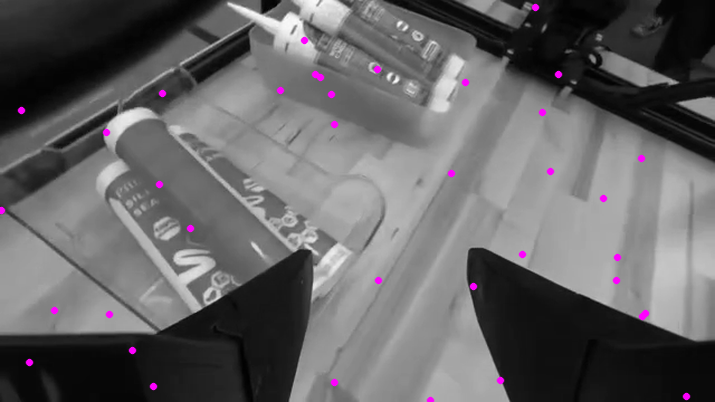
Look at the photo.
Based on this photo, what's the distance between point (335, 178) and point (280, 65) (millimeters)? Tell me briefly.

156 mm

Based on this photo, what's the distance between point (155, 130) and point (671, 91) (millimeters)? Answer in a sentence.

It's about 697 mm.

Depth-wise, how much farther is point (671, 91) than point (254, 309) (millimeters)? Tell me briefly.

Approximately 475 mm.

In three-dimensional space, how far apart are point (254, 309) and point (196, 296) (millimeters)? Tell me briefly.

Looks like 238 mm.

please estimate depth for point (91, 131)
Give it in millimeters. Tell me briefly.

Close to 375 mm.

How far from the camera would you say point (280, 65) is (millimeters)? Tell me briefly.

438 mm or so.

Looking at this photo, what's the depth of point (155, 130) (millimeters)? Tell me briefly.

301 mm or so.

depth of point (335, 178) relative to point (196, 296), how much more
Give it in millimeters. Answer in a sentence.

I'd say 143 mm.

